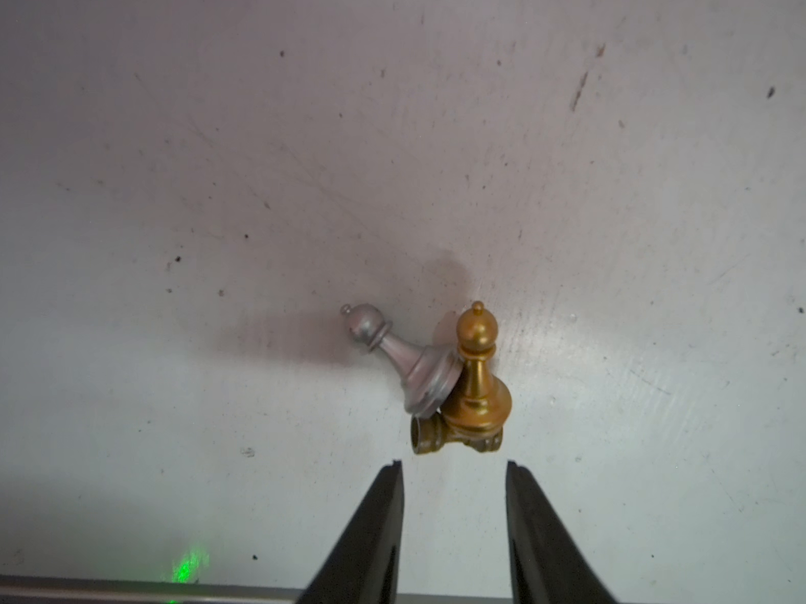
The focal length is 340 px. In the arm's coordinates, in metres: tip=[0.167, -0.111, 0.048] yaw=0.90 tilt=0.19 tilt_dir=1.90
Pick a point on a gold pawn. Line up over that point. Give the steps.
Gold pawn: at (475, 411)
Where the gripper would land: (445, 434)
Error right in the image: about 0.009 m
Error up in the image: about 0.011 m
Image right, in the arm's axes = (cos(yaw), sin(yaw)) = (cos(0.90), sin(0.90)) = (0.622, 0.783)
Image up, in the arm's axes = (-sin(yaw), cos(yaw)) = (-0.783, 0.622)
Move = error right * image right + error up * image up = 0.009 * (0.622, 0.783) + 0.011 * (-0.783, 0.622) = (-0.003, 0.014) m
Goal = tip + move = (0.167, -0.111) + (-0.003, 0.014) = (0.164, -0.097) m
Distance to move = sqrt((-0.003)^2 + 0.014^2) = 0.014 m
Lined up before the move (within 0.02 m)? 0.014 < 0.02, so yes
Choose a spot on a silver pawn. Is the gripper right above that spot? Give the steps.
Silver pawn: at (431, 366)
Where the gripper would land: (445, 434)
Error right in the image: about -0.004 m
Error up in the image: about 0.023 m
Image right, in the arm's axes = (cos(yaw), sin(yaw)) = (cos(0.90), sin(0.90)) = (0.622, 0.783)
Image up, in the arm's axes = (-sin(yaw), cos(yaw)) = (-0.783, 0.622)
Move = error right * image right + error up * image up = -0.004 * (0.622, 0.783) + 0.023 * (-0.783, 0.622) = (-0.020, 0.011) m
Goal = tip + move = (0.167, -0.111) + (-0.020, 0.011) = (0.147, -0.100) m
Distance to move = sqrt((-0.020)^2 + 0.011^2) = 0.023 m
Lined up (within 0.02 m)? 0.023 >= 0.02, so no
